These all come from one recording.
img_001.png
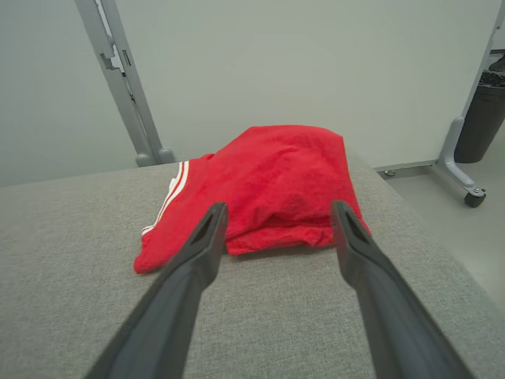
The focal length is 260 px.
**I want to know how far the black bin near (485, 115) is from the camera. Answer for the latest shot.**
0.986m

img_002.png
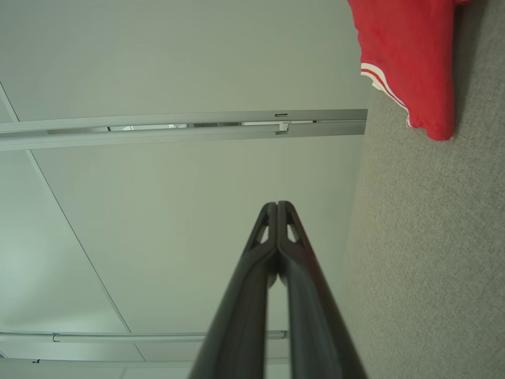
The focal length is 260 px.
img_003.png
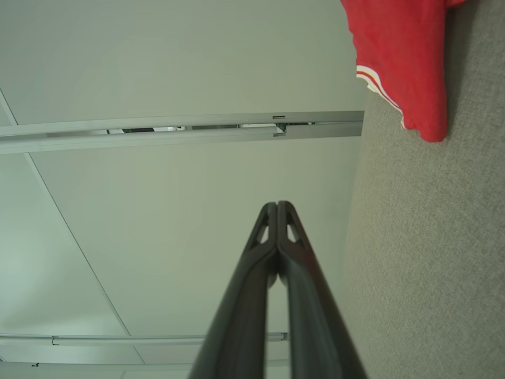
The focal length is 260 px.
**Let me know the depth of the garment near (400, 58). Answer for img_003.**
0.160m

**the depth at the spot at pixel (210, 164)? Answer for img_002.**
0.487m

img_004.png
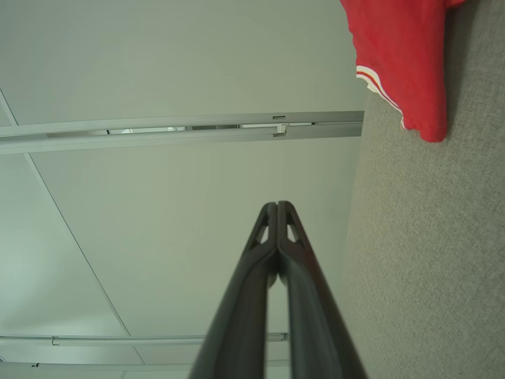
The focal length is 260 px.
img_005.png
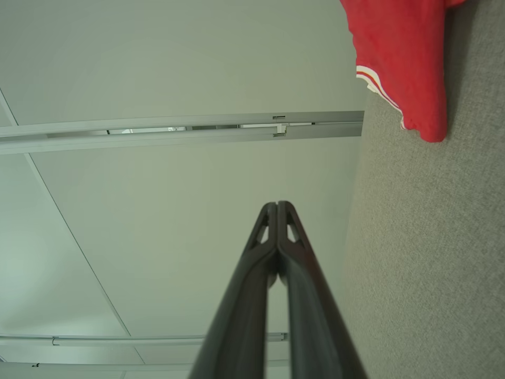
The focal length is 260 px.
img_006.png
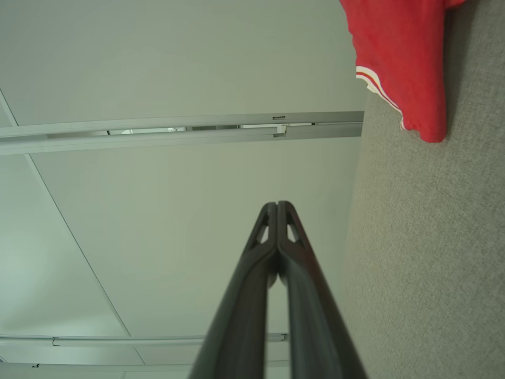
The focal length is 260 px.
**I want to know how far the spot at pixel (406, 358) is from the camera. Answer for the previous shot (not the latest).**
0.226m

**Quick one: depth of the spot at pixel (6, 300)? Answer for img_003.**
0.676m

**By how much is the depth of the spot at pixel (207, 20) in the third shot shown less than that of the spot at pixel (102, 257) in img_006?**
0.210m

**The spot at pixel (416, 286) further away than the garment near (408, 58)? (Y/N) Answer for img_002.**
Y

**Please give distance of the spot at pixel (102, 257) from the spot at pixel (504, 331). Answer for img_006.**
0.667m

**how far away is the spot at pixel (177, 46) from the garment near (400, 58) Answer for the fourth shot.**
0.348m

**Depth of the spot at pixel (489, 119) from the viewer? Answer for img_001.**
0.990m

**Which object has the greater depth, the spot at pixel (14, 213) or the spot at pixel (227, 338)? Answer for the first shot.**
The spot at pixel (14, 213)

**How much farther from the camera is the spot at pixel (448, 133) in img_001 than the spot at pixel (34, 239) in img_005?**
0.305m

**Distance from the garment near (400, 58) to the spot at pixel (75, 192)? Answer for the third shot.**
0.576m

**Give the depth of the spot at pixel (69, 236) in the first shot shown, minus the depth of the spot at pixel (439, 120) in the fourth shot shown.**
0.127m

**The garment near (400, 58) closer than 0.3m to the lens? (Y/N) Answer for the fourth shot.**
Y

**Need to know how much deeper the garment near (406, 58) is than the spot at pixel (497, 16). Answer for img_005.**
0.044m

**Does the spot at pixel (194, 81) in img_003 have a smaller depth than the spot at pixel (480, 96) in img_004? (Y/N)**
N

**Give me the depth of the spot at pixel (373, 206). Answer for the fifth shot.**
0.269m

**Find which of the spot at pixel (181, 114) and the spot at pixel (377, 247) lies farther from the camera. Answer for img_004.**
The spot at pixel (181, 114)

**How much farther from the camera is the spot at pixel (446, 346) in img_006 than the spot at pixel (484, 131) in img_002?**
0.040m

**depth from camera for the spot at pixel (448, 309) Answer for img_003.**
0.166m

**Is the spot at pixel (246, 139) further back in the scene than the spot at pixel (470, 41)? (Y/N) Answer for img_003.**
Y

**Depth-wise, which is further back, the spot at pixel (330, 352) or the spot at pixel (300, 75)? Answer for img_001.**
The spot at pixel (300, 75)

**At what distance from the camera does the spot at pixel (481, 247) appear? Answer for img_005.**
0.136m

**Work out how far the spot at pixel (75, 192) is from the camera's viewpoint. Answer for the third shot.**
0.521m

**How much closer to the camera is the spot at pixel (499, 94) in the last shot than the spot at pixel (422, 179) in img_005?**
0.065m

